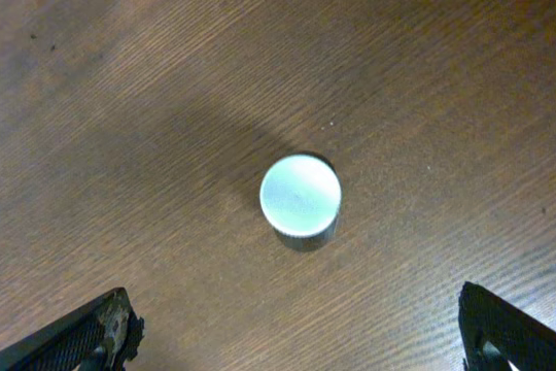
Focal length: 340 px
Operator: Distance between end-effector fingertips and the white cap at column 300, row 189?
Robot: Something like 43 mm.
